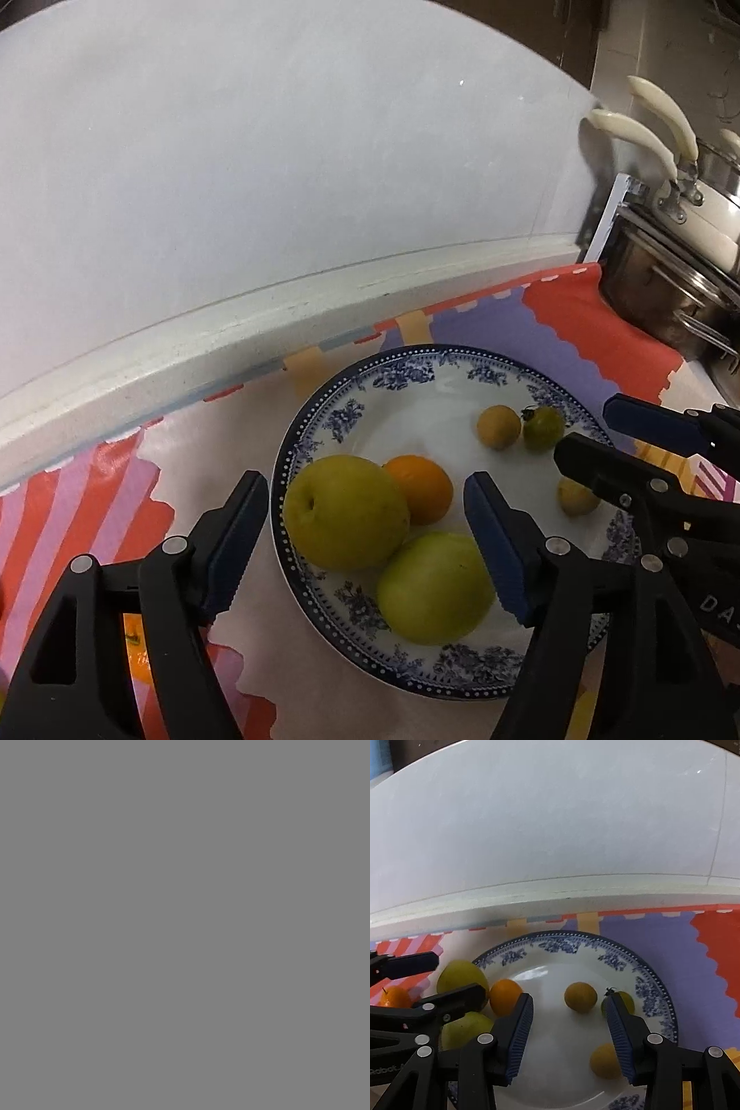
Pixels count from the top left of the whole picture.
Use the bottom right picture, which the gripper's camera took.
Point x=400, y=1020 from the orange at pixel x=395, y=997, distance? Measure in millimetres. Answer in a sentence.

The actual distance between point x=400, y=1020 and the orange at pixel x=395, y=997 is close to 132 mm.

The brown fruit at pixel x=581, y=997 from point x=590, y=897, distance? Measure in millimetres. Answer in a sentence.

The actual distance between the brown fruit at pixel x=581, y=997 and point x=590, y=897 is close to 124 mm.

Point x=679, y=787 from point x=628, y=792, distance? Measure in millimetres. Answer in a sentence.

The actual distance between point x=679, y=787 and point x=628, y=792 is close to 62 mm.

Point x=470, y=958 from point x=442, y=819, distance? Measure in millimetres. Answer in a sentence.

The actual distance between point x=470, y=958 and point x=442, y=819 is close to 168 mm.

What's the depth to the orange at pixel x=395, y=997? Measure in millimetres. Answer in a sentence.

Looking through the camera, the orange at pixel x=395, y=997 is about 173 mm away.

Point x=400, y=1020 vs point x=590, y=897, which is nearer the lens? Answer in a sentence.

Of point x=590, y=897 and point x=400, y=1020, the one nearer the lens is point x=400, y=1020.

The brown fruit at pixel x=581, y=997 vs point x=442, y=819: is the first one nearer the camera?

Yes

